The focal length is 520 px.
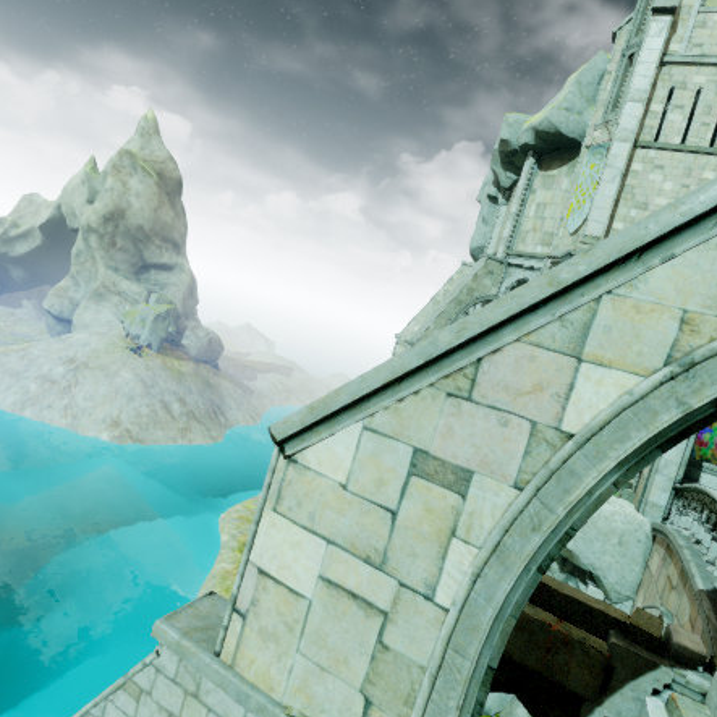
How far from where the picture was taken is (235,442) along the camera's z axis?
55.1 metres

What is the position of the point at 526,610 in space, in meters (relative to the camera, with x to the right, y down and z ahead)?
(2.41, 3.62, 7.83)

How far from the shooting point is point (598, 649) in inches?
292

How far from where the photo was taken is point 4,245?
217 feet

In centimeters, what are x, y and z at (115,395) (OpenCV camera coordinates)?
(-2219, 330, 4646)

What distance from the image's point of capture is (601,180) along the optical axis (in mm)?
21451

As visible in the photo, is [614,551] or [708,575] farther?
[614,551]

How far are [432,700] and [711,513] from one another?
10.0m

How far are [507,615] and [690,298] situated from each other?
8.67ft

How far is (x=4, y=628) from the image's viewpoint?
25.8m

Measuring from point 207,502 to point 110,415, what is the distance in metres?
11.9

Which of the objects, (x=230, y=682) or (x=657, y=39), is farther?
(x=657, y=39)

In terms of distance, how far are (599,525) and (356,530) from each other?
13.3m

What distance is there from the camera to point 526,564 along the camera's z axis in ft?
13.2

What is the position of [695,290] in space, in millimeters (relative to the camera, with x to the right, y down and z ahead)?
(2280, -473, 3612)

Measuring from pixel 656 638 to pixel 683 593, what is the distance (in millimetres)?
4572

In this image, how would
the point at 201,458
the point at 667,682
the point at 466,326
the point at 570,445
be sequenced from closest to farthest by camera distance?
the point at 570,445 → the point at 466,326 → the point at 667,682 → the point at 201,458

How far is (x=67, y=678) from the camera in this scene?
20.2m

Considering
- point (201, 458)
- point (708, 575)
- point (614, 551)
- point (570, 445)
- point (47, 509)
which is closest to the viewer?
point (570, 445)

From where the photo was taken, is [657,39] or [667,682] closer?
[667,682]

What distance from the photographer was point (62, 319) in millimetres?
58033

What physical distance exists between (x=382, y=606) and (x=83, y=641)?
84.2 ft

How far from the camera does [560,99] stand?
27.3 meters
